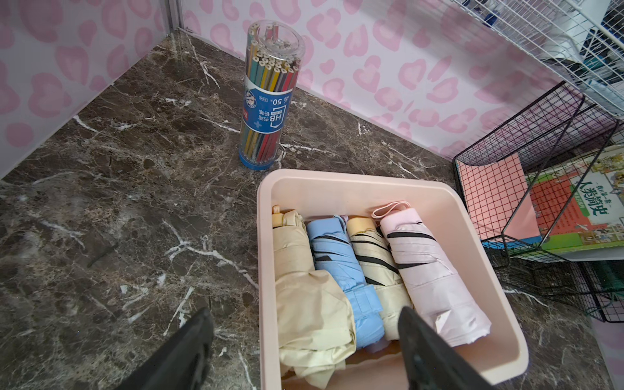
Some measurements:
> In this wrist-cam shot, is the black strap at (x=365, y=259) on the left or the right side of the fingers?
right
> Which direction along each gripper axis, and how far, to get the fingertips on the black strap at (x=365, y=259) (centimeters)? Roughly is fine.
right: 9, down: 13, forward: 18
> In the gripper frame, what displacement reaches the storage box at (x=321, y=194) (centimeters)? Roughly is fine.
right: 2, down: 4, forward: 19
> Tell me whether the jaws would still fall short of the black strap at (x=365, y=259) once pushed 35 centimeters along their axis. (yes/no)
No
